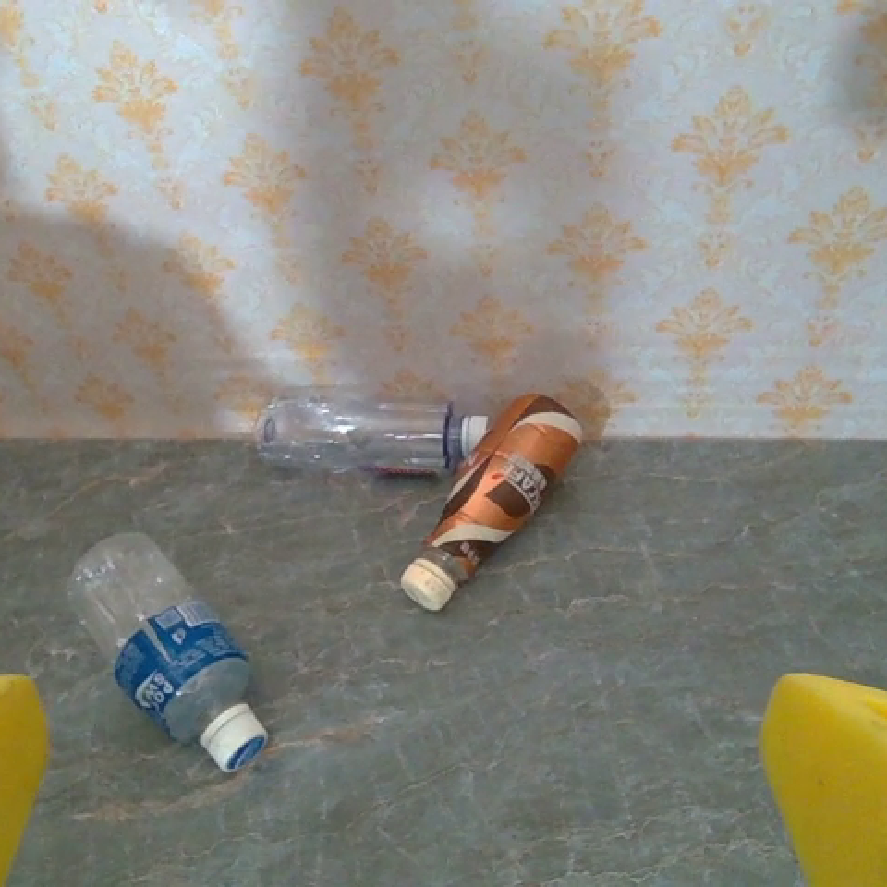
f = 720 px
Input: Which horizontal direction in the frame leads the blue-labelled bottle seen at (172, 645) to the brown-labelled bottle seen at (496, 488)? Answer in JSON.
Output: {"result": "right"}
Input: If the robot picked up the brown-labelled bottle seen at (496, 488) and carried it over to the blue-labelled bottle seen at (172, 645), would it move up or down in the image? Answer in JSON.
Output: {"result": "down"}
